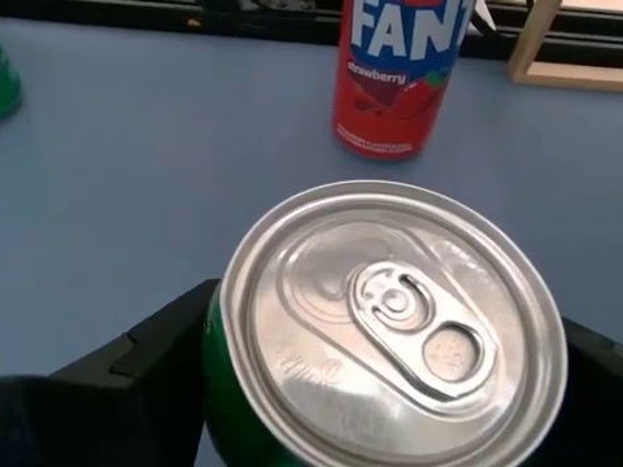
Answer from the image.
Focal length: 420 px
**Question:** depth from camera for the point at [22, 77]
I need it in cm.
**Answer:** 29.9 cm.

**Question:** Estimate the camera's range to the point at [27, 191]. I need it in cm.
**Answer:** 23.4 cm.

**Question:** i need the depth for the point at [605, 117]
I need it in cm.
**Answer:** 31.4 cm.

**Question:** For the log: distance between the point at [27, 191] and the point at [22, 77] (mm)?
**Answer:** 118 mm.

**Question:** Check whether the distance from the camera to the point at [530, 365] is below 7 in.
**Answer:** Yes.

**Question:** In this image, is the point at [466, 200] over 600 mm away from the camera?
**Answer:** No.

